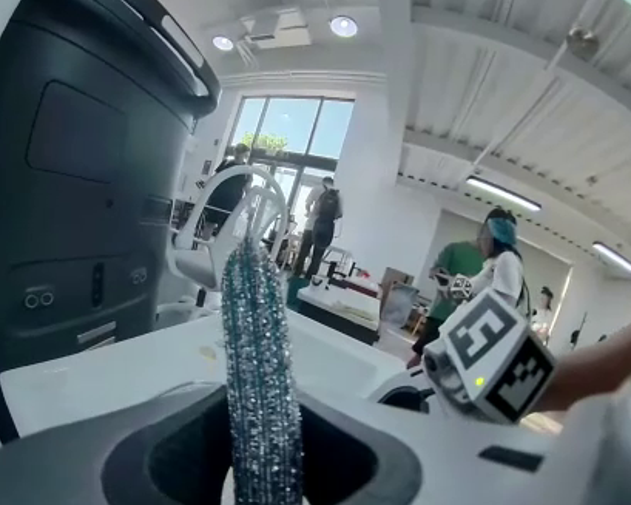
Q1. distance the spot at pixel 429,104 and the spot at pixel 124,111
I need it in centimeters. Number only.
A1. 316.4

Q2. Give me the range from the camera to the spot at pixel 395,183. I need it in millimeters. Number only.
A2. 4776

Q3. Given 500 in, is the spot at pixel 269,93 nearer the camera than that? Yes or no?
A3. Yes

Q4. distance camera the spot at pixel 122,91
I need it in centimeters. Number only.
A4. 23.5

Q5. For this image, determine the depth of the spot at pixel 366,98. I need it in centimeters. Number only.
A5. 476.3

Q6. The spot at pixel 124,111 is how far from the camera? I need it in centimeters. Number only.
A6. 25.3

